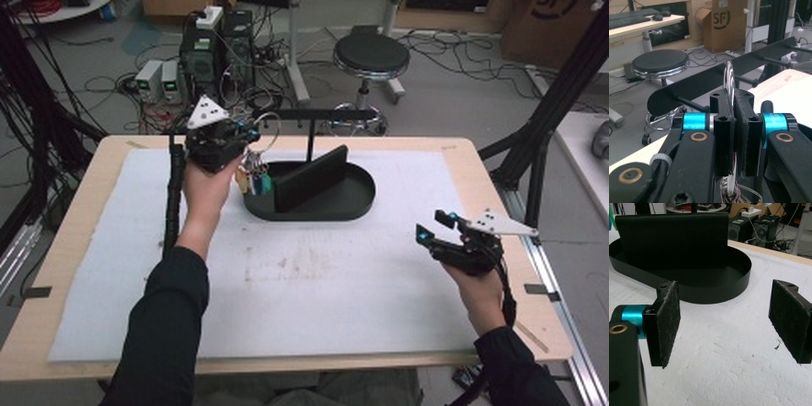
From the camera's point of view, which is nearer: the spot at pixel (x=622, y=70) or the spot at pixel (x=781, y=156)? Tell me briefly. The spot at pixel (x=781, y=156) is nearer the lens.
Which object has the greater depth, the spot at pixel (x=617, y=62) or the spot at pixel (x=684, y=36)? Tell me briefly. The spot at pixel (x=684, y=36), I'd say.
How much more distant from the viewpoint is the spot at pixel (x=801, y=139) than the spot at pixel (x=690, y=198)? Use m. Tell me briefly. Looks like 0.025 metres.
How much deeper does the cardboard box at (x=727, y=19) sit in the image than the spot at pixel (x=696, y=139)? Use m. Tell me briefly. 2.371 metres more distance.
